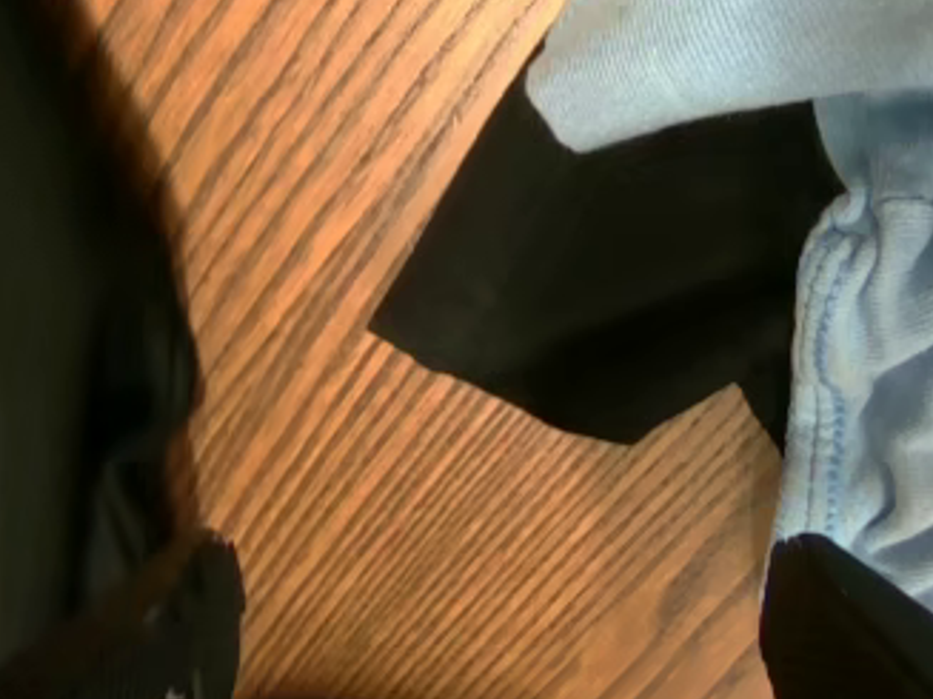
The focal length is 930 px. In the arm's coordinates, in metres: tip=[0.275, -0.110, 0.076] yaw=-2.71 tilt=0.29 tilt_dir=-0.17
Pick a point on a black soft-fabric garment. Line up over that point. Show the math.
Black soft-fabric garment: pixel (594, 286)
Spot straight below the gripper: (598, 337)
Error right in the image ≈ -0.002 m
Error up in the image ≈ 0.008 m
Image right, in the arm's axes = (cos(yaw), sin(yaw)) = (cos(-2.71), sin(-2.71)) = (-0.908, -0.418)
Image up, in the arm's axes = (-sin(yaw), cos(yaw)) = (0.418, -0.908)
Move = error right × image right + error up × image up = -0.002 × (-0.908, -0.418) + 0.008 × (0.418, -0.908) = (0.005, -0.006) m
New position = tip + move = (0.275, -0.110) + (0.005, -0.006) = (0.280, -0.116) m
Length of the move = √(0.005² + (-0.006)²) = 0.008 m
Lined up before moving (within 0.02 m)? 0.008 < 0.02, so yes
